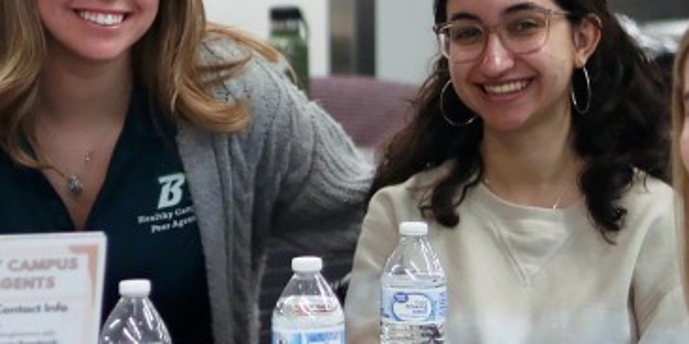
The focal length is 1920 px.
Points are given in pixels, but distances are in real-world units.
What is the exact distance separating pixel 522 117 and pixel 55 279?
38.8 inches

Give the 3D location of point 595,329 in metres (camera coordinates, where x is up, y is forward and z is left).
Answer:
(-0.21, 2.60, -0.34)

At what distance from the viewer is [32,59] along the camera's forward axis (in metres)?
2.88

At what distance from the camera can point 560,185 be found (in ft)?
8.86

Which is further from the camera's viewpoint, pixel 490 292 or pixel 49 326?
pixel 490 292

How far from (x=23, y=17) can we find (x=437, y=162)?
26.0 inches

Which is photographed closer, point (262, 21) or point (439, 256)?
point (439, 256)

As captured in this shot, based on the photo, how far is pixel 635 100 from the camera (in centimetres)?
276

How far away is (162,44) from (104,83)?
11 centimetres

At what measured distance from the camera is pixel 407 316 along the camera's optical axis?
7.57 ft

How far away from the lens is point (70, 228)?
116 inches

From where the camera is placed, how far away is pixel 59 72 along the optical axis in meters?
2.97

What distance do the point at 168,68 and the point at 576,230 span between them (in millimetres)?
724

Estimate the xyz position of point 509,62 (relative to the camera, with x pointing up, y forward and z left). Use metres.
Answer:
(0.15, 2.64, -0.22)

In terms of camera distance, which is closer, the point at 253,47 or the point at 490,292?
the point at 490,292

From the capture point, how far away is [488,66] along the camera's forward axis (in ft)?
8.67

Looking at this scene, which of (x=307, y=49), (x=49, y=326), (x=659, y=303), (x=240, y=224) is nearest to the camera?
(x=49, y=326)

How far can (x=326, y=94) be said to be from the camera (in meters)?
4.13

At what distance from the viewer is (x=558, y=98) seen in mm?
2705

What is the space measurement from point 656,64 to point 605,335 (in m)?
0.56

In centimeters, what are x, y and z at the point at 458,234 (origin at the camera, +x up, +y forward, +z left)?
(-9, 270, -16)

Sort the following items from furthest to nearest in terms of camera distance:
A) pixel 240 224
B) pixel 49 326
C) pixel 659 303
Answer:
pixel 240 224
pixel 659 303
pixel 49 326

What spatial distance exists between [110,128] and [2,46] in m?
0.22
